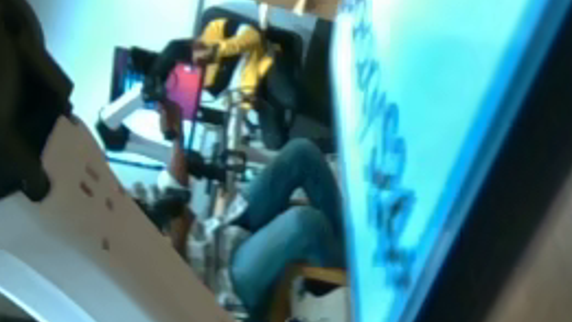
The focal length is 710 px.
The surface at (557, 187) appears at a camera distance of 15.9 in.
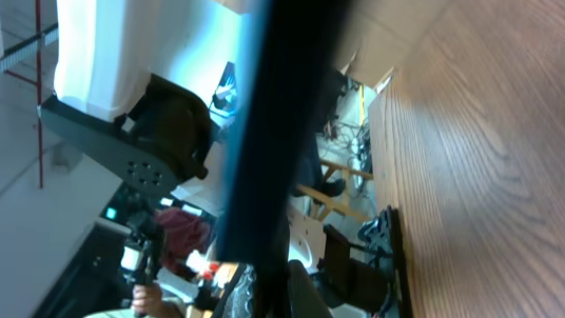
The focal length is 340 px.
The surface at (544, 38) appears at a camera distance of 17.3 in.
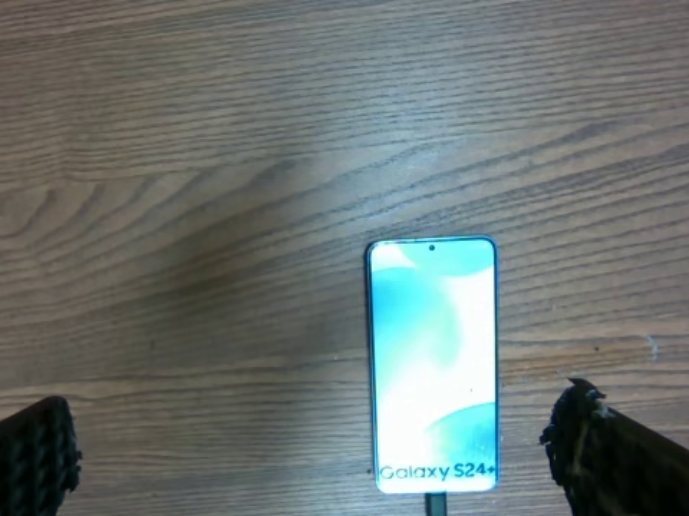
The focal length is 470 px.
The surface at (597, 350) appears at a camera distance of 11.7 in.
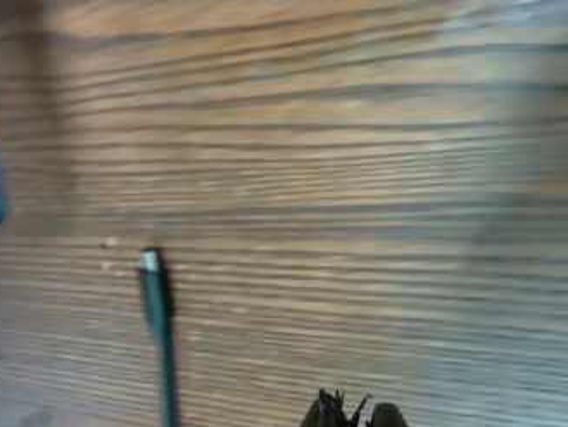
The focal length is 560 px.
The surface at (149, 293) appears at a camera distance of 8.3 in.
